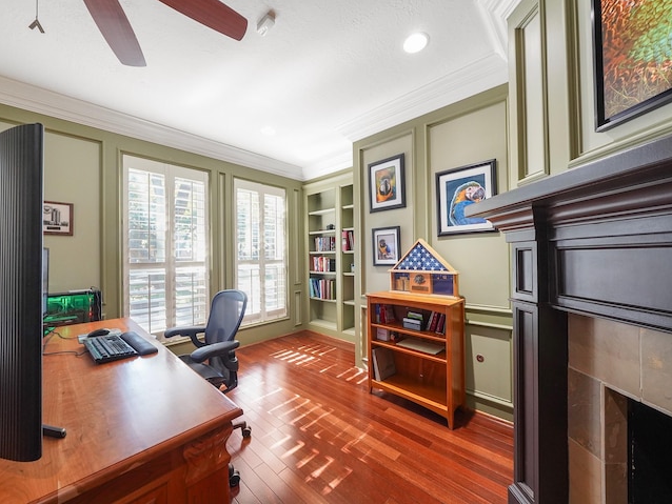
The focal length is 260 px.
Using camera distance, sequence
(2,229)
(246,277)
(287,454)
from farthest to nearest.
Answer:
(246,277) > (287,454) > (2,229)

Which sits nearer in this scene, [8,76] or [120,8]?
[120,8]

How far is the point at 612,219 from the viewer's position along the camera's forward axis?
0.77 metres

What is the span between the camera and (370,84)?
2237 millimetres

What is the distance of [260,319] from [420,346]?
97.2 inches

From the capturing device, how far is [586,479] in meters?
1.01

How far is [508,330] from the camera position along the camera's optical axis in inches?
77.4

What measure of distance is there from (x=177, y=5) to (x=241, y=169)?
2.69 m

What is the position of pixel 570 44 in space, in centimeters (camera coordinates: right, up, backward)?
(87, 77, -97)

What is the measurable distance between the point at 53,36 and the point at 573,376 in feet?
11.1

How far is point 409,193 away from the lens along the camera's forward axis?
2.50 m

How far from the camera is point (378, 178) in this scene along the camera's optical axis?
273 cm

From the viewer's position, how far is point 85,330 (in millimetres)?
1959

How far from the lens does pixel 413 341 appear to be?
2321 millimetres

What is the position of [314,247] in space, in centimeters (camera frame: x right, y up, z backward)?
(-37, 7, -449)

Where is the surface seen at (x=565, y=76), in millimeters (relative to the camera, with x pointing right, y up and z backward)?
(866, 666, -995)

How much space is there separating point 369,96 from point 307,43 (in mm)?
804

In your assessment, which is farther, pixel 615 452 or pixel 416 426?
pixel 416 426

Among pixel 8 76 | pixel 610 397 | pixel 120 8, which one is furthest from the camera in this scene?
pixel 8 76

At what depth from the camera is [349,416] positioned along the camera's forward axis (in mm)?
2099

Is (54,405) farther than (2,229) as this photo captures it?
Yes

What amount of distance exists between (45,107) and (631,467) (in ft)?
14.4

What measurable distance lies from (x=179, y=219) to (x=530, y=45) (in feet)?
11.1
